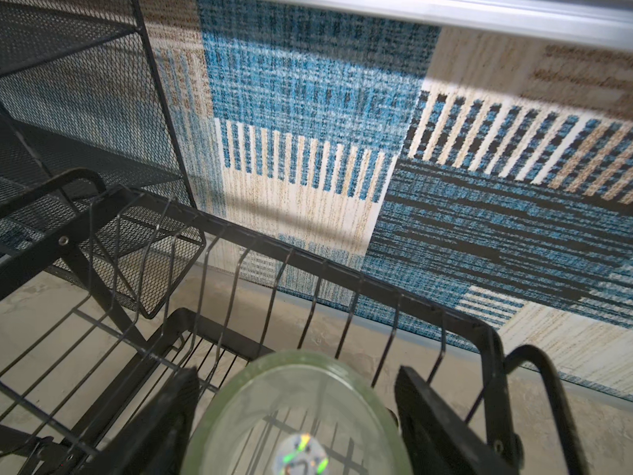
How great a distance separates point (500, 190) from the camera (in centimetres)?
28.6

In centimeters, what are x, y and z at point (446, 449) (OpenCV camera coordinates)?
(3.2, 4.9, 6.9)

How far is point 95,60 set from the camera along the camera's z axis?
0.292 meters

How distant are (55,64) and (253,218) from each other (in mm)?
300

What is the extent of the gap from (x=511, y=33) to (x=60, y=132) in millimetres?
536

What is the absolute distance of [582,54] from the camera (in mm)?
208

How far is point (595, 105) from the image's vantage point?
22.6 cm

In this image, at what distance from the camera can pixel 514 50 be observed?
214 millimetres

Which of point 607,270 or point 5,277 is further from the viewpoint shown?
point 607,270

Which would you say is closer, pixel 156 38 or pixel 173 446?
pixel 173 446

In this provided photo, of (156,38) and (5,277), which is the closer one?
(5,277)

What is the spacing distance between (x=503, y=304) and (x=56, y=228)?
476mm

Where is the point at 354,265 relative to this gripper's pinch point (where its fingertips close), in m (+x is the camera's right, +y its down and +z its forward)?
(0.062, -0.012, 0.305)

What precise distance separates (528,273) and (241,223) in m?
0.377

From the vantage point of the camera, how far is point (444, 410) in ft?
0.251

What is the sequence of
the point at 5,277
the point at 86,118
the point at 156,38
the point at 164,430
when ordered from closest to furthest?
1. the point at 164,430
2. the point at 5,277
3. the point at 156,38
4. the point at 86,118

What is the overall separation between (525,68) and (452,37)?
0.061 meters

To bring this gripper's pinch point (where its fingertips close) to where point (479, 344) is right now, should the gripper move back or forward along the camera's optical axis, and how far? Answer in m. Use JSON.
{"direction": "forward", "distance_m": 0.059}

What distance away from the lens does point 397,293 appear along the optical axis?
166 mm

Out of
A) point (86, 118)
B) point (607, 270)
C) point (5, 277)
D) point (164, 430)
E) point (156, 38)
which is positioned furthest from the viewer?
point (86, 118)

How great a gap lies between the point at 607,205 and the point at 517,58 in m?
0.164

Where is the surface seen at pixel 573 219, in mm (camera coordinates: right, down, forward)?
(256, -17, 288)

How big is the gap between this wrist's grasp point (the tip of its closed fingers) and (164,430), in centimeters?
4.1

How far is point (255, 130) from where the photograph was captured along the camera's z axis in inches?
12.02

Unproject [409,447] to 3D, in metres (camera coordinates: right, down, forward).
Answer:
(0.029, 0.063, 0.088)

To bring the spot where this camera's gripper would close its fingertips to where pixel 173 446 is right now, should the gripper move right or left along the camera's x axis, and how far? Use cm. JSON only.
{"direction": "left", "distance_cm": 3.4}

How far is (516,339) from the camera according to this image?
409 mm
